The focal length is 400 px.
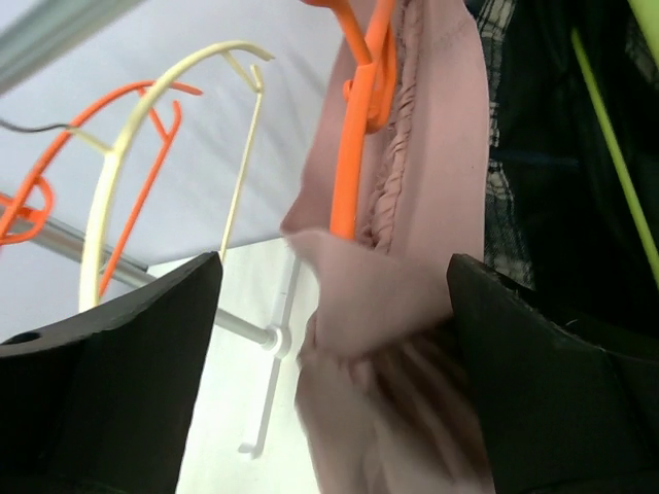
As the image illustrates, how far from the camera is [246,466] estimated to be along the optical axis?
2.115ft

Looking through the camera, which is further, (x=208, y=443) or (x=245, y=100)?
(x=208, y=443)

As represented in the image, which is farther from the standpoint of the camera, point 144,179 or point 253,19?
point 144,179

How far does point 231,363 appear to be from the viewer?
30.78 inches

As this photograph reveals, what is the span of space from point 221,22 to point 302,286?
489mm

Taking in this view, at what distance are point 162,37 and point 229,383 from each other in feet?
1.92

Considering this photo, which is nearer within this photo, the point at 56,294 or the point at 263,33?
the point at 263,33

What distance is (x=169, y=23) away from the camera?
0.41 meters

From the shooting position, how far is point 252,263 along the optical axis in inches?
30.78

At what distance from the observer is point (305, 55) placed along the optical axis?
427 mm

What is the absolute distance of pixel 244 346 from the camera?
790 mm

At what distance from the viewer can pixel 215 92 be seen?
48.0 centimetres

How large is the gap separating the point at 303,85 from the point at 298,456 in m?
0.53

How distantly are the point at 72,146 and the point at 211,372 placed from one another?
1.540 ft

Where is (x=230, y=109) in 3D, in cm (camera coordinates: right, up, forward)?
(-13.5, 17.8, 49.8)

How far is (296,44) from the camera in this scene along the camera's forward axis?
1.371 ft

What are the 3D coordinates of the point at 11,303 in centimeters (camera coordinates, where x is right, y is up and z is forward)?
(-64.0, -9.9, 77.1)
